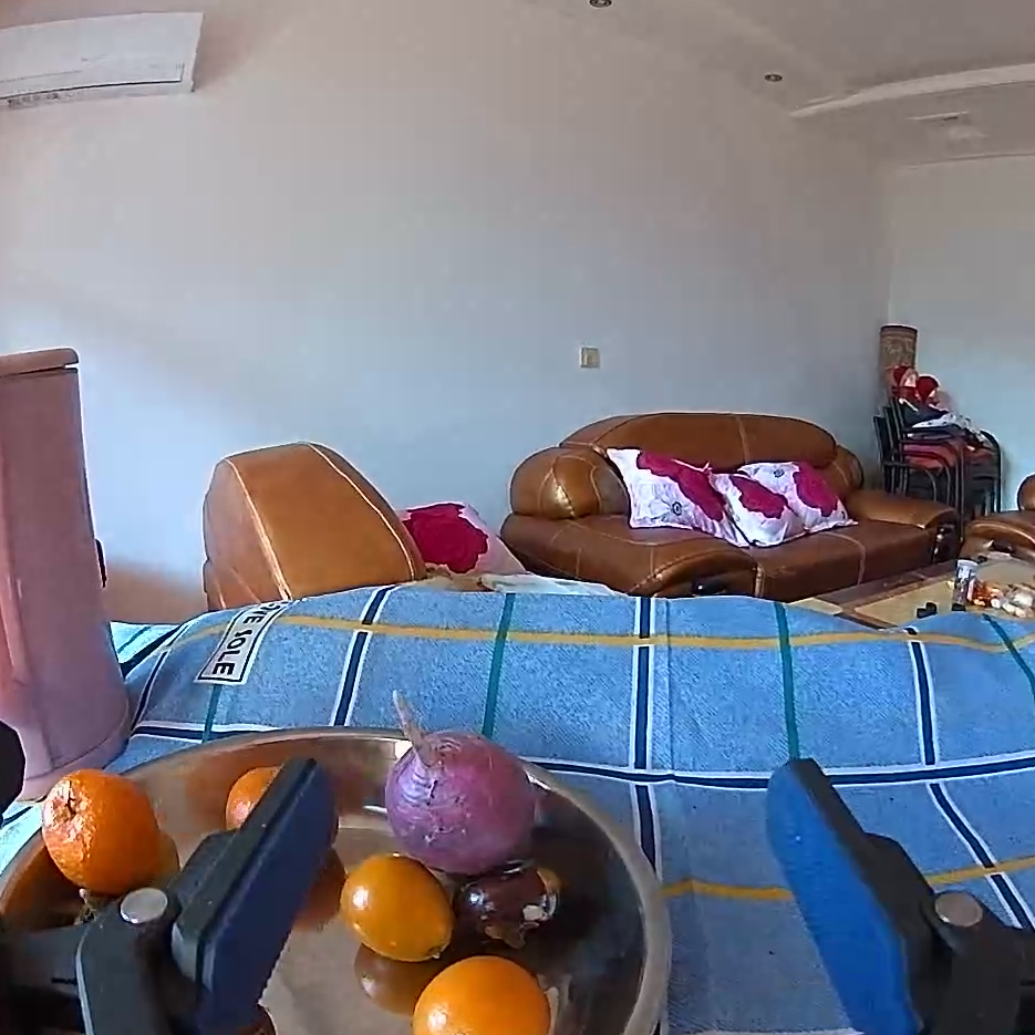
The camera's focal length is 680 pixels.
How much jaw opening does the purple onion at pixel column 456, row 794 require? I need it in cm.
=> Side to side, the width of the purple onion at pixel column 456, row 794 is about 4.9 cm.
